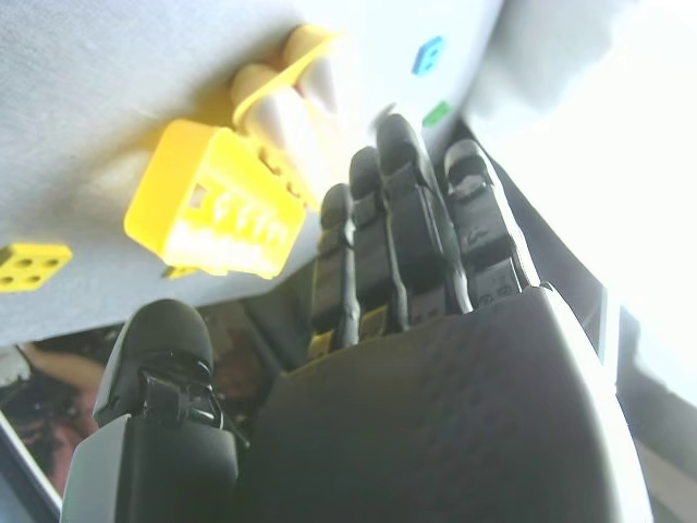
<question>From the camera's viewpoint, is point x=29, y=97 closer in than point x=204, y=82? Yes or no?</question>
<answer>yes</answer>
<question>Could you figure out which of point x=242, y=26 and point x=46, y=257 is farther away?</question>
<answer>Between point x=242, y=26 and point x=46, y=257, the more distant from the lens is point x=46, y=257.</answer>
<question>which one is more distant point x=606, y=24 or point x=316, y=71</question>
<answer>Given point x=606, y=24 and point x=316, y=71, the farther one from the lens is point x=606, y=24.</answer>
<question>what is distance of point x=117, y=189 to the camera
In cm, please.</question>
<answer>From where the picture was taken, point x=117, y=189 is about 24.2 cm away.</answer>
